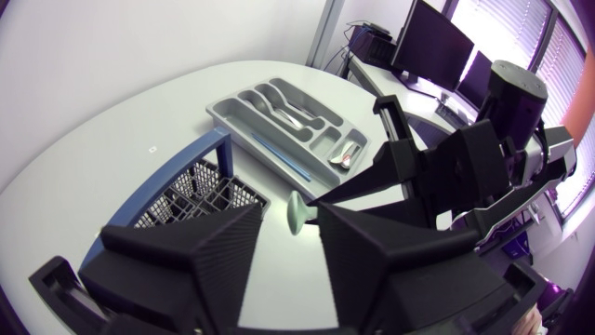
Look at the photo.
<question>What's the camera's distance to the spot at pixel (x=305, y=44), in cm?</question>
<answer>The spot at pixel (x=305, y=44) sits about 115.7 cm away.</answer>
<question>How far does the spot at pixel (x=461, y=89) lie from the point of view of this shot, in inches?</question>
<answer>Somewhere near 48.8 in.</answer>
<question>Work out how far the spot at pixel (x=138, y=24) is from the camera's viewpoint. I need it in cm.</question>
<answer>39.5 cm from the camera.</answer>
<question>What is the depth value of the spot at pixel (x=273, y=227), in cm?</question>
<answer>Somewhere near 36.6 cm.</answer>
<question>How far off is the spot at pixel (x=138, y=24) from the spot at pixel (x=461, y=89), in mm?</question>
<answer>Just about 2025 mm.</answer>
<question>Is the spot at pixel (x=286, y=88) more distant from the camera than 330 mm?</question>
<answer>Yes</answer>
